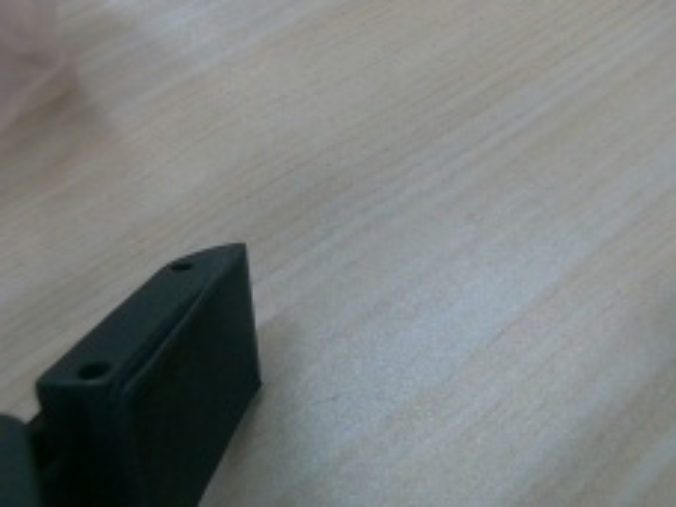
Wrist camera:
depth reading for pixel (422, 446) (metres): 0.10
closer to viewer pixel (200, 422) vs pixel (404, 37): pixel (200, 422)
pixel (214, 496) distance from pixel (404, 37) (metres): 0.10
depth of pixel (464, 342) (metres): 0.11
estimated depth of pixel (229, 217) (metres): 0.12
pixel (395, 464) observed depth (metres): 0.10
